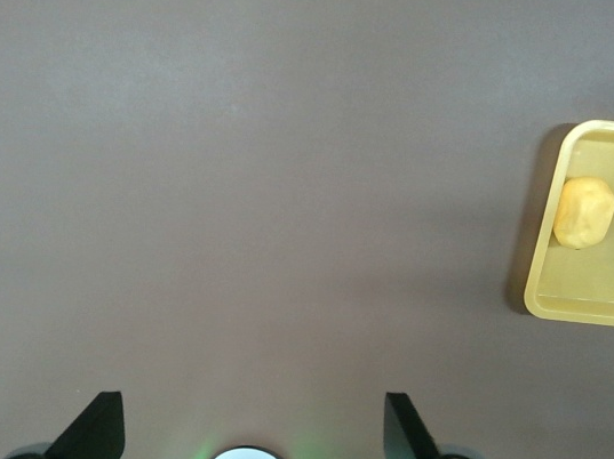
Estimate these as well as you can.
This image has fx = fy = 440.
**How long is the potato in reality? No need to be exact. Tell me briefly.**
9 centimeters.

**Depth of the potato from the viewer? No need to be exact. Answer in a sentence.**
The depth is 54 centimeters.

